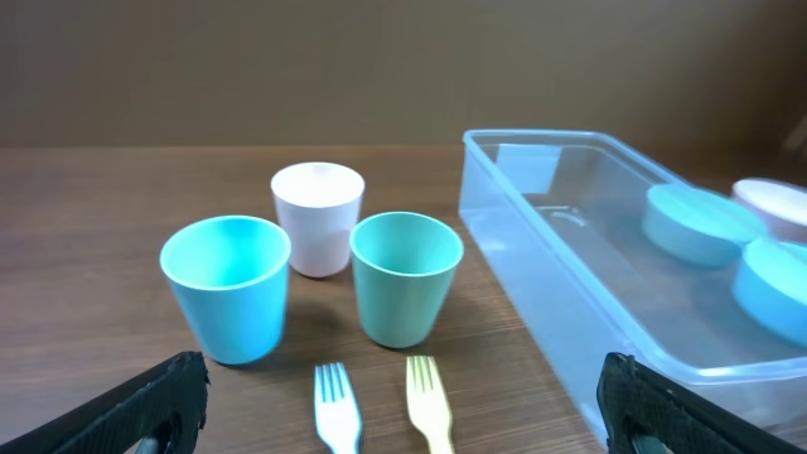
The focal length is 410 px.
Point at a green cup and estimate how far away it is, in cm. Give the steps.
Position in the image: (407, 247)
Opposite edges: (407, 212), (407, 347)
Span in the image = 347 - 212 = 135 px
Physical span ≈ 10.2 cm
Distance = focal length · physical span / span in the image = 410 · 10.2 / 135 = 31.0 cm
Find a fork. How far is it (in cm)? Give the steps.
Position in the image: (426, 402)
Opposite edges: (409, 408), (446, 402)
Span in the image = √((446 - 409)² + (408 - 402)²) = 37 px
Physical span ≈ 2.5 cm
Distance = focal length · physical span / span in the image = 410 · 2.5 / 37 = 27.7 cm
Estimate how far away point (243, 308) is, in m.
0.25
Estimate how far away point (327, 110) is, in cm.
58.6
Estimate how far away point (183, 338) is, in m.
0.30
